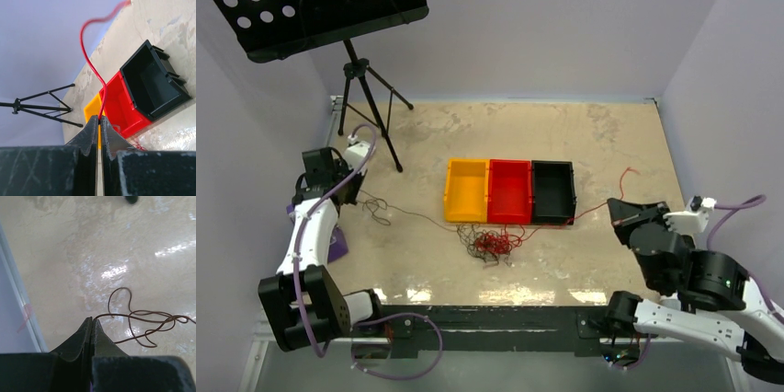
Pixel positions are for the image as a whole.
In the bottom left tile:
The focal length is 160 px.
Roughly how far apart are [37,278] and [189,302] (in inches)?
10.03

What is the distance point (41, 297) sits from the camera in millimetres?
295

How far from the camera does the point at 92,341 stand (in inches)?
3.56

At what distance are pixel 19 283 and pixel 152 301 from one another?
0.251 metres

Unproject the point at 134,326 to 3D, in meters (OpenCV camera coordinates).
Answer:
(0.057, 0.051, 0.252)

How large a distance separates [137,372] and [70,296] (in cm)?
25.3

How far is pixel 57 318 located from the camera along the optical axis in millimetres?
290

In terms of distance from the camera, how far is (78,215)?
25.9 centimetres

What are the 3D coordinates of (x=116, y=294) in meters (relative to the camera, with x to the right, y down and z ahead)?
(0.030, 0.002, 0.254)

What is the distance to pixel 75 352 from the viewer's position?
0.075 metres

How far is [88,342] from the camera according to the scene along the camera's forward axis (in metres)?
0.090

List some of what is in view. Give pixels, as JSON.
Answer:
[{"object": "dark brown cable", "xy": [174, 317]}]

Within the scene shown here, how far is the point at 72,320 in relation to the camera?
0.282 m

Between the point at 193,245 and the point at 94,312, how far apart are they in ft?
0.586

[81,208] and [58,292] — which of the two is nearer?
[81,208]

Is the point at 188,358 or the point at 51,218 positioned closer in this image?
the point at 188,358

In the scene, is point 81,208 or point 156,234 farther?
point 81,208

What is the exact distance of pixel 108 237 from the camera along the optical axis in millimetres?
249
